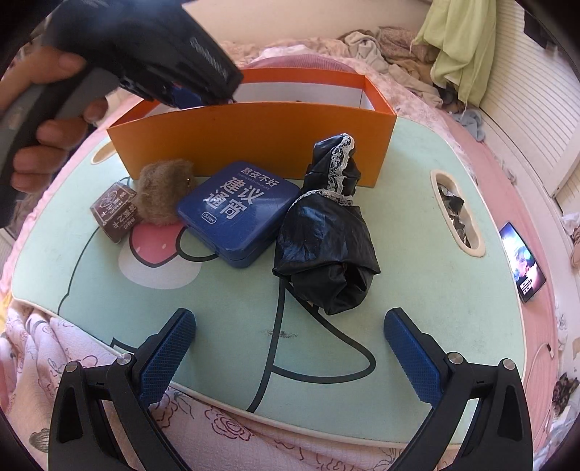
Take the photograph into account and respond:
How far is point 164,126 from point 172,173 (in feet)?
0.115

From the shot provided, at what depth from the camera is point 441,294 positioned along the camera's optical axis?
0.108 meters

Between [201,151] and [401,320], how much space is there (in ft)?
0.507

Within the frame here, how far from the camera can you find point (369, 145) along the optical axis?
0.122 m

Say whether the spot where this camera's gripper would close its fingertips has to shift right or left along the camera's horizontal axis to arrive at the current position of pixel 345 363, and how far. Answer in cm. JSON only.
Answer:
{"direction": "right", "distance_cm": 2.5}

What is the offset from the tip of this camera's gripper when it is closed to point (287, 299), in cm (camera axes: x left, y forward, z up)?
(0.1, -2.1, 1.0)

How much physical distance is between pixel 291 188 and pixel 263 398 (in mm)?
108

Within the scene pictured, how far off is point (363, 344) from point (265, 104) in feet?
0.440

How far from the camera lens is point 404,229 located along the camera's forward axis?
0.134m

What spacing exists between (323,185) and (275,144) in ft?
0.165

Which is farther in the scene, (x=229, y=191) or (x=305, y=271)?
(x=229, y=191)

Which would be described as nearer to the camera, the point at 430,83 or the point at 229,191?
the point at 229,191

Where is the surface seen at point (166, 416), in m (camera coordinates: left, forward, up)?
(0.050, 0.062, -0.071)

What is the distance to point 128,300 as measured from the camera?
0.342 feet

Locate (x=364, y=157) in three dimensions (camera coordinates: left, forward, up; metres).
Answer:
(-0.049, 0.130, 0.057)

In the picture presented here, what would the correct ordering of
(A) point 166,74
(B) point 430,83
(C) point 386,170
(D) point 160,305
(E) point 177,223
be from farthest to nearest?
(B) point 430,83
(C) point 386,170
(E) point 177,223
(D) point 160,305
(A) point 166,74

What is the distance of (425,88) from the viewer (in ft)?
1.930

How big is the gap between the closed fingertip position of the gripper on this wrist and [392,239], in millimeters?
76

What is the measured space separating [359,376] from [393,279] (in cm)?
5.6

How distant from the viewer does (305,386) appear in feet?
0.279

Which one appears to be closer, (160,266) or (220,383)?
(220,383)

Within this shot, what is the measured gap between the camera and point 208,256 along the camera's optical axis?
0.121m

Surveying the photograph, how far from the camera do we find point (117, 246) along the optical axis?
0.125 metres

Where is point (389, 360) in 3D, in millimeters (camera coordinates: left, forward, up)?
(-49, 90, -55)

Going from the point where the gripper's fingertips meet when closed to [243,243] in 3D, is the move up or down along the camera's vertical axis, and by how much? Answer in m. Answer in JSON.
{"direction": "up", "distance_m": 0.038}

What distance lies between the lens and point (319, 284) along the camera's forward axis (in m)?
0.085

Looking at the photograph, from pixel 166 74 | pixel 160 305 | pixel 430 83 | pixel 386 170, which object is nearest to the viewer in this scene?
pixel 166 74
